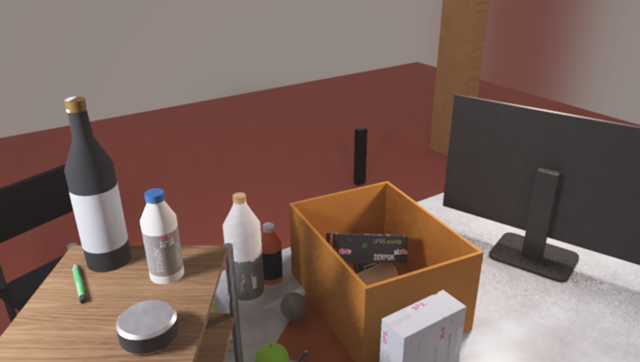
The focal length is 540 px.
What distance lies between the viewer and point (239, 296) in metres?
1.321

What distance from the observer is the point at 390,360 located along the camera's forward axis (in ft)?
3.357

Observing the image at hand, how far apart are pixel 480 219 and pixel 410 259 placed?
1.355 ft

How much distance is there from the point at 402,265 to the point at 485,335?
319mm

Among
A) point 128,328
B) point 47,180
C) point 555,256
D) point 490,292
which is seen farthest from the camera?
point 47,180

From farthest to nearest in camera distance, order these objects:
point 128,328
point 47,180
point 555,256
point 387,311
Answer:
point 47,180 > point 555,256 > point 387,311 > point 128,328

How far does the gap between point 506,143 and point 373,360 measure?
2.316 feet

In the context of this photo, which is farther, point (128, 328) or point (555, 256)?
point (555, 256)

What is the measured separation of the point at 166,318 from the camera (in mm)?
772

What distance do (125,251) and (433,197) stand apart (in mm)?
1203

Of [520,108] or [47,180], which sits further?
[47,180]

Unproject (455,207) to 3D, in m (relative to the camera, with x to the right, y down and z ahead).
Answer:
(0.417, 0.080, 1.650)

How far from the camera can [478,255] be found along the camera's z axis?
118.0 cm

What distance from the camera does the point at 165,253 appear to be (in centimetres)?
88.0

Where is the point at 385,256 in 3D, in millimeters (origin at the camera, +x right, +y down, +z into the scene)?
(160, 186, 1313)

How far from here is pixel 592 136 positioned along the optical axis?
4.394 feet

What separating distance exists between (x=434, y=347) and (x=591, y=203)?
66.5cm

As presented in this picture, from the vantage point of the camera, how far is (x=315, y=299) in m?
1.355

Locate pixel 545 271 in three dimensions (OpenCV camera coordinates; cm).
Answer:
(62.0, 25.0, 147.4)

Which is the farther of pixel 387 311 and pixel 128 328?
pixel 387 311

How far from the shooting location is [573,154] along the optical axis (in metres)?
1.381

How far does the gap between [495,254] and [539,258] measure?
0.118m

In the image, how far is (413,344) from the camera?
3.241ft
